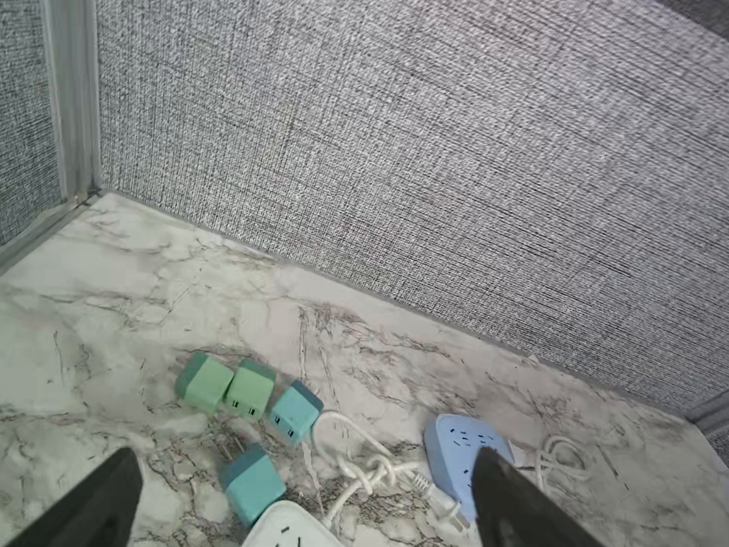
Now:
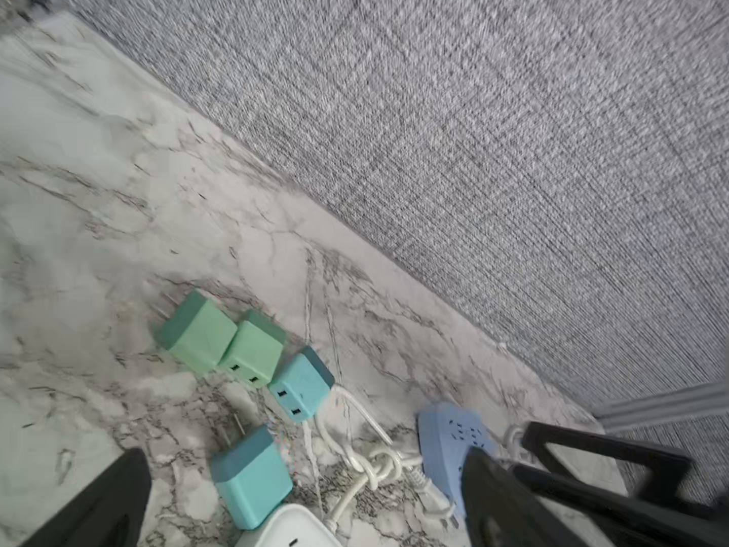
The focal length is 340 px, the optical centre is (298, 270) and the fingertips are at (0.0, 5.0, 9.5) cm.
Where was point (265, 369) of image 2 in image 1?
[258, 402]
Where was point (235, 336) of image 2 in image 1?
[232, 380]
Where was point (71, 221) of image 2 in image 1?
[115, 323]
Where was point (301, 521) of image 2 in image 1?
[292, 514]
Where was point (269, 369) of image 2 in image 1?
[262, 401]
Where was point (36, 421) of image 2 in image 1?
[96, 454]
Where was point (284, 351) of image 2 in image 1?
[275, 386]
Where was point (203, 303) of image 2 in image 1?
[205, 359]
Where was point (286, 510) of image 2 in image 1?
[277, 505]
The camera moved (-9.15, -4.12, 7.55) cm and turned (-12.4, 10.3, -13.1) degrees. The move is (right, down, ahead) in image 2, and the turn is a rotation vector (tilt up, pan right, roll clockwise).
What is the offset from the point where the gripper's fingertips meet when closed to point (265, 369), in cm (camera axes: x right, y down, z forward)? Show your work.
Match in image 1: (258, 402)
Lens distortion: small
Corrected for the turn = (258, 402) rotated by (12.4, -10.3, 13.1) degrees = (178, 308)
Shift in x = 178 - 265 = -87 px
Pixels from centre = 178 - 298 = -120 px
Depth = (focal length × move right - pixels from centre × move ahead) / shift = (340 × (-9.15) - (-120) × 7.55) / (-87) = (-3111 - (-906)) / (-87) = -2205 / (-87) = 25.3 cm
Right of the camera ≈ -2.5 cm
Down from the camera ≈ 6.9 cm
From the fingertips = (right, down, depth) - fingertips = (-2.5, 6.9, 25.3) - (0.0, 5.0, 9.5) = (-2.5, 1.9, 15.8) cm
Is that point where the fingertips would close? no
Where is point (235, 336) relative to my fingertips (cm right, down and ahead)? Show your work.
Match in image 1: (232, 380)
Lens distortion: small
Corrected for the turn = (232, 380) rotated by (12.4, -10.3, 13.1) degrees = (154, 282)
Shift in x = 154 - 235 = -81 px
Pixels from centre = 154 - 298 = -144 px
Depth = (focal length × move right - pixels from centre × move ahead) / shift = (340 × (-9.15) - (-144) × 7.55) / (-81) = (-3111 - (-1087.2)) / (-81) = -2023.8 / (-81) = 25.0 cm
Right of the camera ≈ -4.6 cm
Down from the camera ≈ 4.5 cm
From the fingertips = (right, down, depth) - fingertips = (-4.6, 4.5, 25.0) - (0.0, 5.0, 9.5) = (-4.6, -0.5, 15.5) cm
Is that point where the fingertips would close? no
